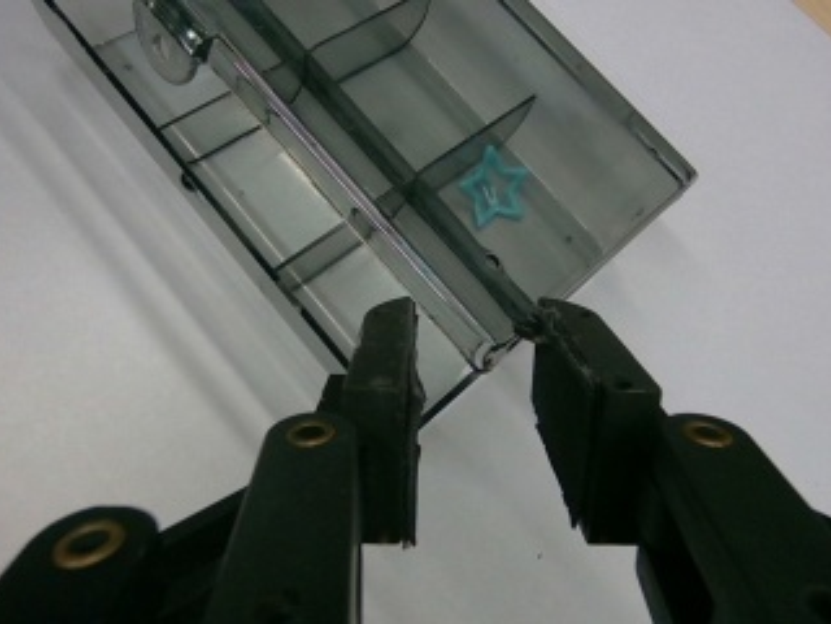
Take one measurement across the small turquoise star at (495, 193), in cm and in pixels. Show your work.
Physical span ≈ 2.5 cm
Edge pixels: (469, 175), (522, 212)
Apparent span = √((522 − 469)² + (212 − 175)²) = 65 px
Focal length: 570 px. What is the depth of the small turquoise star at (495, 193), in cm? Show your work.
Distance = focal length × physical span / apparent span = 570 × 2.5 / 65 = 21.9 cm
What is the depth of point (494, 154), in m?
0.217
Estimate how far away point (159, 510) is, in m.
0.164
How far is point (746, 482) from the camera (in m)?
0.061
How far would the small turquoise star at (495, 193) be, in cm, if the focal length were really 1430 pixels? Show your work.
Distance = focal length × physical span / apparent span = 1430 × 2.5 / 65 = 55.0 cm
